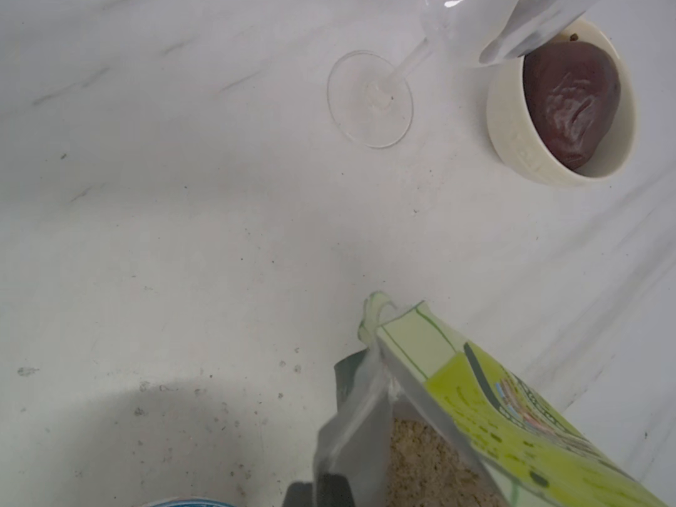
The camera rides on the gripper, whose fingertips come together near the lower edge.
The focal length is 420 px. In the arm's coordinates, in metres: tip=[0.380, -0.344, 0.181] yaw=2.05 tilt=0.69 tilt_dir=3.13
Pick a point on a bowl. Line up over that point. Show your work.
Bowl: pixel (524, 153)
Going straight down, the gripper lands at: (193, 385)
Gap right in the image ≈ 0.207 m
Gap up in the image ≈ 0.137 m
Image right, in the arm's axes = (cos(yaw), sin(yaw)) = (cos(2.05), sin(2.05)) = (-0.461, 0.887)
Image up, in the arm's axes = (-sin(yaw), cos(yaw)) = (-0.887, -0.461)
Move = gap right · image right + gap up · image up = 0.207 · (-0.461, 0.887) + 0.137 · (-0.887, -0.461) = (-0.217, 0.120) m
New position = tip + move = (0.380, -0.344) + (-0.217, 0.120) = (0.163, -0.224) m
Distance to move = √((-0.217)² + 0.120²) = 0.248 m
Lined up already (within 0.02 m)? 0.248 ≥ 0.02, so no
